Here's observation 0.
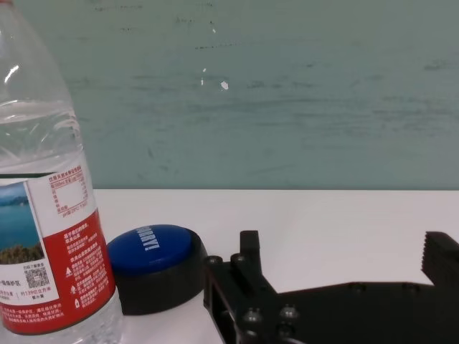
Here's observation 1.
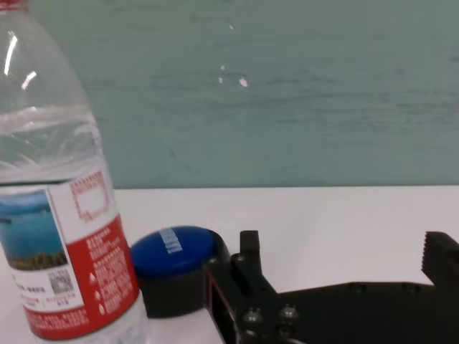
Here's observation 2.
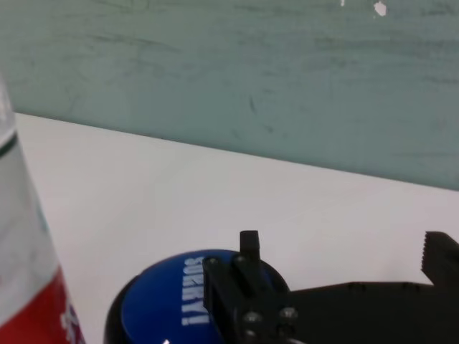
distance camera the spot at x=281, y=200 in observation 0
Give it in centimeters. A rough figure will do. approximately 47 cm
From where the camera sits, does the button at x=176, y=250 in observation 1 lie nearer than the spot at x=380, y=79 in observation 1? yes
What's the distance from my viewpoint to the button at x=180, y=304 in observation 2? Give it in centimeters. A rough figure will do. approximately 17 cm
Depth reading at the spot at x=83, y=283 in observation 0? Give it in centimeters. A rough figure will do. approximately 23 cm
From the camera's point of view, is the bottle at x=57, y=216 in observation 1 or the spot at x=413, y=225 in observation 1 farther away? the spot at x=413, y=225 in observation 1
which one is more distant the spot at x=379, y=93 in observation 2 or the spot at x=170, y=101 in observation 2 the spot at x=170, y=101 in observation 2
